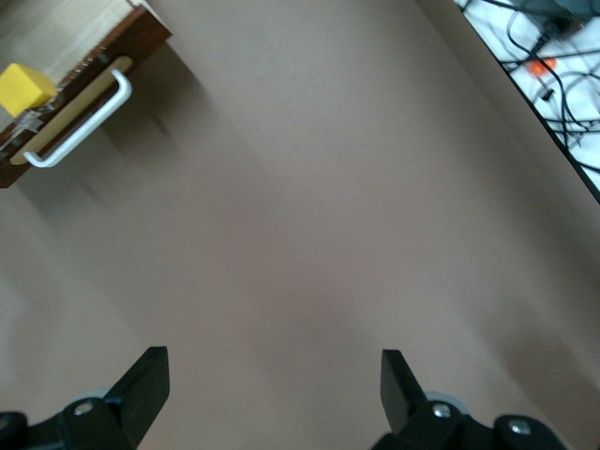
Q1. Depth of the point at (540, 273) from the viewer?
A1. Maybe 56.6 centimetres.

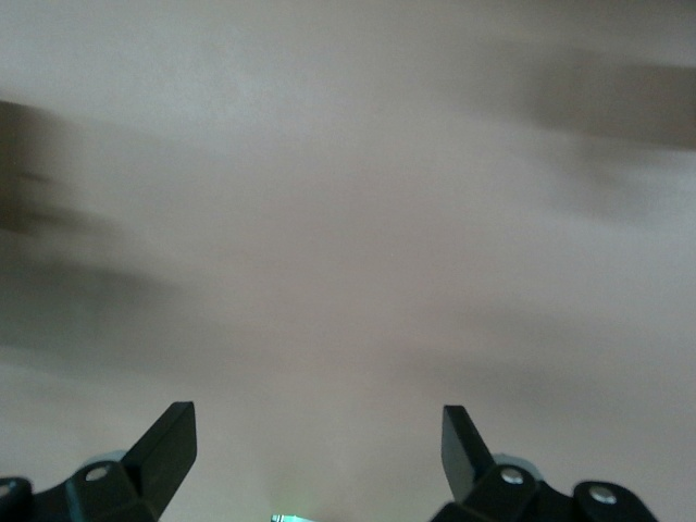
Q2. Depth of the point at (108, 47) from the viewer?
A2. Maybe 54.4 centimetres.

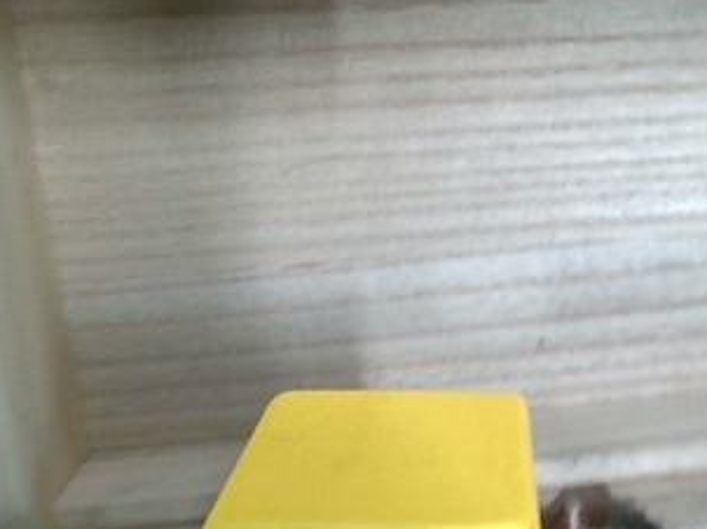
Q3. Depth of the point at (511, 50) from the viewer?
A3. Maybe 27.4 centimetres.

